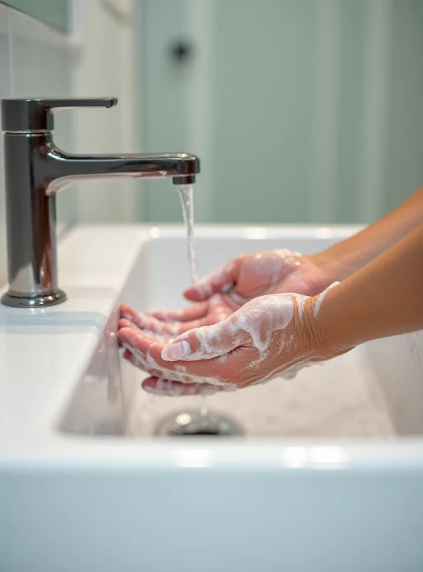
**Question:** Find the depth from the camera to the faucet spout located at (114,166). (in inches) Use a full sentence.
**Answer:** In camera coordinates, the faucet spout located at (114,166) has a depth of 28.6in.

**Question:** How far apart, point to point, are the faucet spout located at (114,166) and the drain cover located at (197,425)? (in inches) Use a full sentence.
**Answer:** Measured in 3D, the distance from the faucet spout located at (114,166) to the drain cover located at (197,425) is 10.0in.

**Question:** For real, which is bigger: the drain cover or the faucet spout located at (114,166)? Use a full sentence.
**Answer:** When the drain cover is compared to the faucet spout located at (114,166), the one with the greater longest dimension is the faucet spout.

